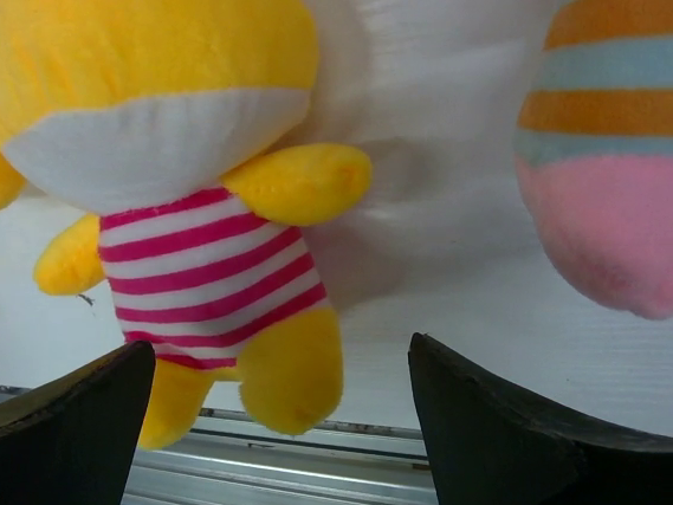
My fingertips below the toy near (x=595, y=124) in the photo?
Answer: yes
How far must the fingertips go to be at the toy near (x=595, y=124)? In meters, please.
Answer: approx 0.101 meters
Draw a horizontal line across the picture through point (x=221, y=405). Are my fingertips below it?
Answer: no
